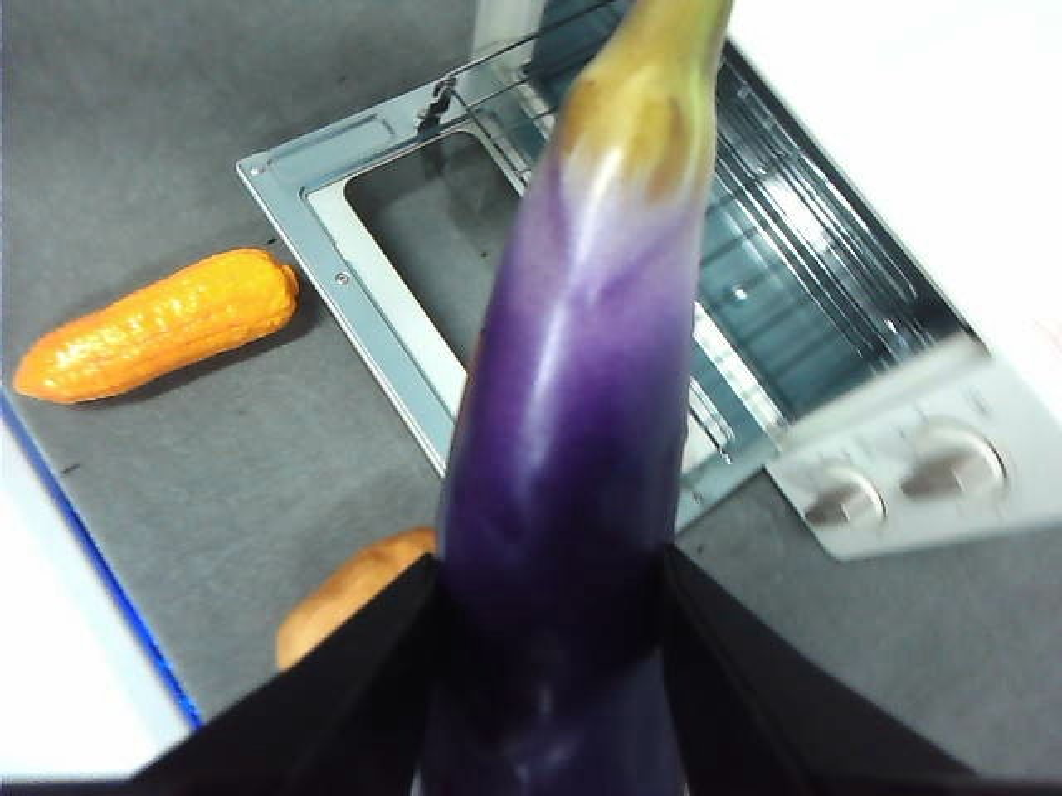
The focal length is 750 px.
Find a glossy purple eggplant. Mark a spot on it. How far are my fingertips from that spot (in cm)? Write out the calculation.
Where the fingertips would meet: pixel (550, 575), depth ≈ 12.3 cm
Glossy purple eggplant: pixel (573, 417), depth ≈ 9.5 cm
Ahead = object depth − fingertip depth = 9.5 − 12.3 = -2.8 cm
Right of the fingertips ≈ 0.3 cm
Down from the fingertips ≈ -2.7 cm
Total distance = √(ahead² + right² + down²) = √((-2.8)² + 0.3² + (-2.7)²) = 3.9 cm
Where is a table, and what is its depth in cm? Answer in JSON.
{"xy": [151, 116], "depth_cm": 44.1}
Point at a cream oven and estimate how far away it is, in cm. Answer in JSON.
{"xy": [930, 382], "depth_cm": 29.6}
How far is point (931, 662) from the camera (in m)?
0.44
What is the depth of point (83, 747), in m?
0.34
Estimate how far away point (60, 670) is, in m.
0.34
